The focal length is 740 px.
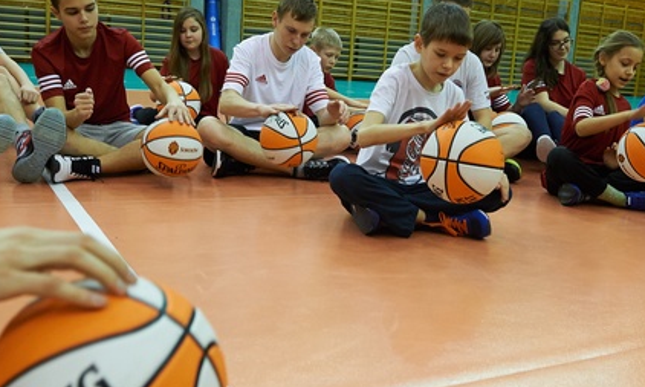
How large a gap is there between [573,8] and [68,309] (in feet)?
53.6

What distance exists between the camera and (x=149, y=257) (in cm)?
272

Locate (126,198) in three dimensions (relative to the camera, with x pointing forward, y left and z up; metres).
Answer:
(3.81, 0.99, -0.02)

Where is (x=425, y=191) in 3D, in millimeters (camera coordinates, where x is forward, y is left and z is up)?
(3467, -490, 7)

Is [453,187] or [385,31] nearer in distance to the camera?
[453,187]

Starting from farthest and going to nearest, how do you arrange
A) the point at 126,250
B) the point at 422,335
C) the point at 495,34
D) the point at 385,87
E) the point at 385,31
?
1. the point at 385,31
2. the point at 495,34
3. the point at 385,87
4. the point at 126,250
5. the point at 422,335

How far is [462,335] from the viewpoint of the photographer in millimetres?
2098

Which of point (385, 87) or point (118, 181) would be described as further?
point (118, 181)

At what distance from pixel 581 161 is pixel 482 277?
1.94 m

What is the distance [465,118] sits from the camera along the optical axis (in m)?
3.30

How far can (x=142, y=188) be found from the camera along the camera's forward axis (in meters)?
4.09

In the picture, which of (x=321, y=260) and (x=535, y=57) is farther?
(x=535, y=57)

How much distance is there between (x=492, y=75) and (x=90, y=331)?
5.22 m

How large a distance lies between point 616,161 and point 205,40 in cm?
304

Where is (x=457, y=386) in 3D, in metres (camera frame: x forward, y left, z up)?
(1.76, -0.33, -0.47)

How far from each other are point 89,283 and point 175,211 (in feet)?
8.15

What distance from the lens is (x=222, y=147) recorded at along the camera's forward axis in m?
4.62

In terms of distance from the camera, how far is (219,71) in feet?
18.8

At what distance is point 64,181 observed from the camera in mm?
4126

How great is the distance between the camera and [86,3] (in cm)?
406

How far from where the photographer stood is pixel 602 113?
441cm

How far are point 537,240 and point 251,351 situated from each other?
1883 millimetres

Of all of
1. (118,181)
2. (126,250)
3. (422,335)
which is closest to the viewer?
(422,335)
